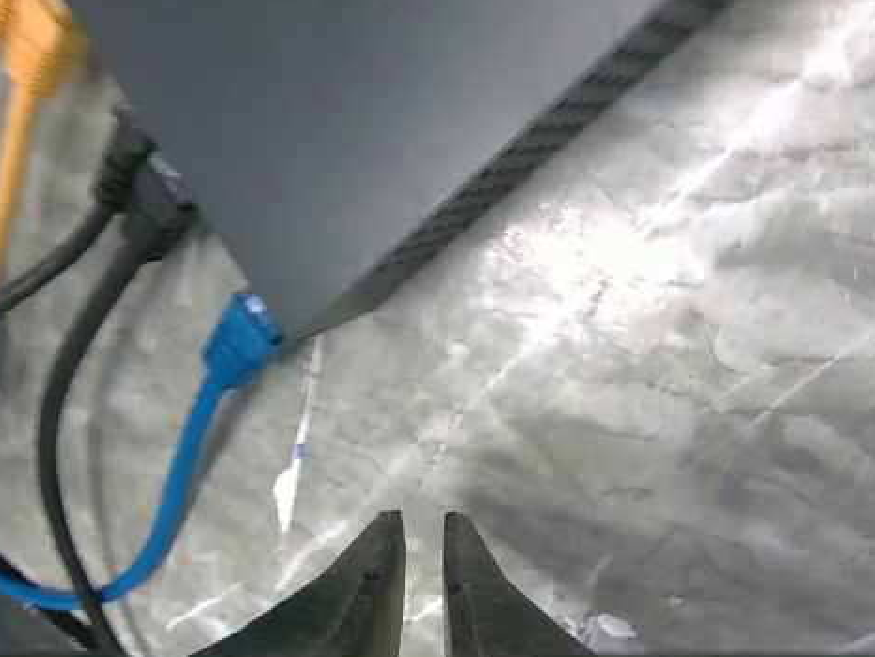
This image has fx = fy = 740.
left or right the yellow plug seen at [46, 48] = left
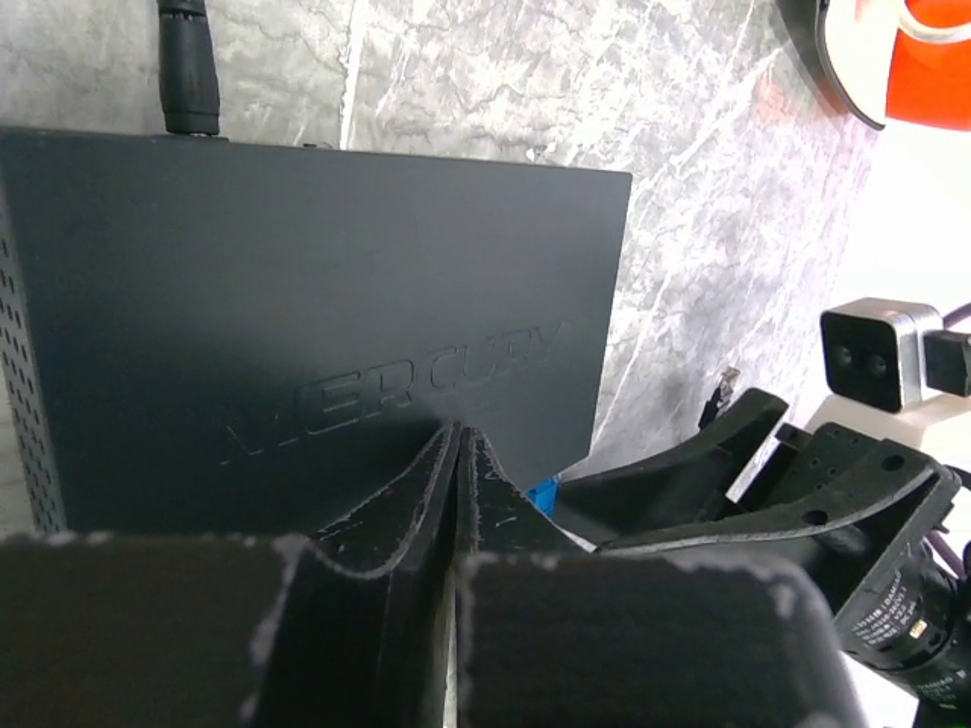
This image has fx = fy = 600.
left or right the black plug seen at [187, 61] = left
